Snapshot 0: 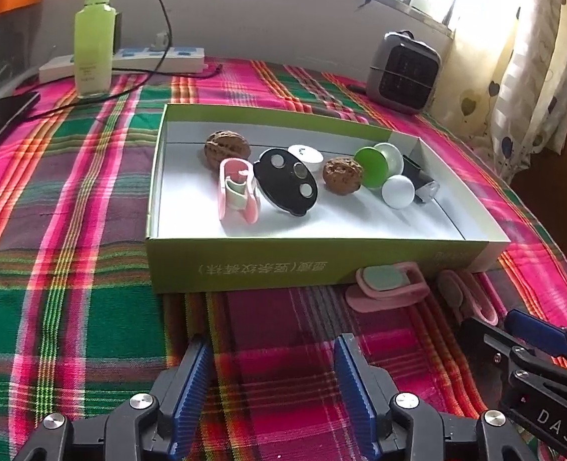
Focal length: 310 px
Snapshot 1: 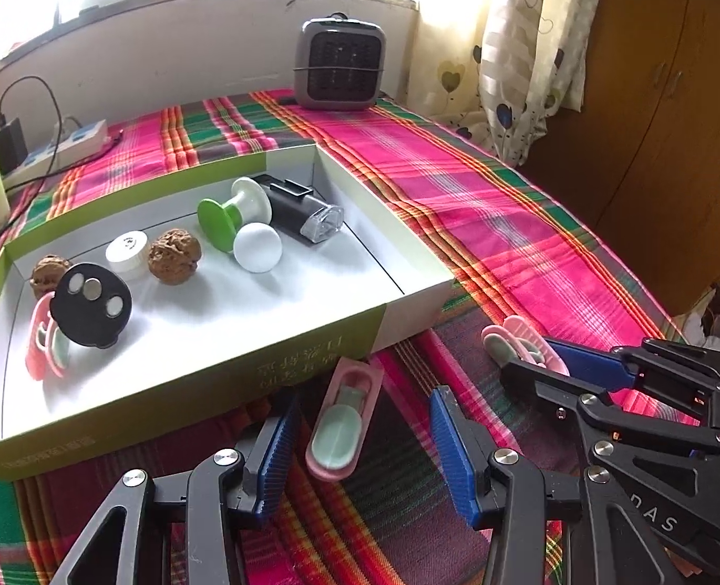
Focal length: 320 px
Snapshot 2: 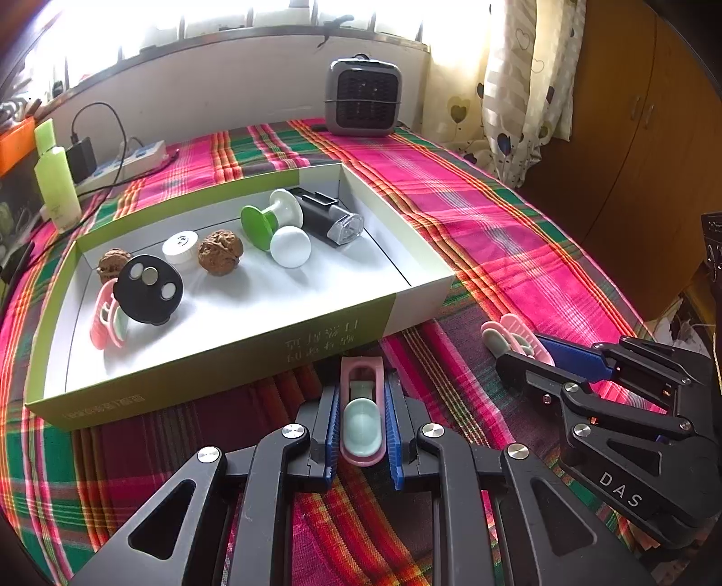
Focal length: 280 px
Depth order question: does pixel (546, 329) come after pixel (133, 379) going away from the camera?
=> Yep.
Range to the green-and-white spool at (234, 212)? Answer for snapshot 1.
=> The green-and-white spool at (234, 212) sits about 0.163 meters away.
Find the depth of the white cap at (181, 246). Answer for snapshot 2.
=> 0.150 meters from the camera.
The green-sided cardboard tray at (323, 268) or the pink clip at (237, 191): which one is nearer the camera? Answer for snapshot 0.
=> The green-sided cardboard tray, I think.
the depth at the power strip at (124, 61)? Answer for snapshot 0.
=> Somewhere near 0.340 meters.
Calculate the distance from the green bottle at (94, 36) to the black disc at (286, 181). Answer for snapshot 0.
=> Somewhere around 0.276 meters.
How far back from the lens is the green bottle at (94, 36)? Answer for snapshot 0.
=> Estimated at 0.235 meters.
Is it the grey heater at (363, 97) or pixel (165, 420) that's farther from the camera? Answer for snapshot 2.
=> The grey heater at (363, 97) is the farther one.
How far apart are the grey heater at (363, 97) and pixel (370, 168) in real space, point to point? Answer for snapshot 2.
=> approx 0.158 meters
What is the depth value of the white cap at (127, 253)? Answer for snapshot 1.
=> 0.139 meters or so.
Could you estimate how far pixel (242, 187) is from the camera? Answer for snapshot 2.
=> 0.184 meters or so.
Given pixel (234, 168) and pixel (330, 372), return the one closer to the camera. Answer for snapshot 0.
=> I'd say pixel (330, 372).
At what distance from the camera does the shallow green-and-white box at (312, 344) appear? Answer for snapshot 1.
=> The shallow green-and-white box at (312, 344) sits about 0.109 meters away.
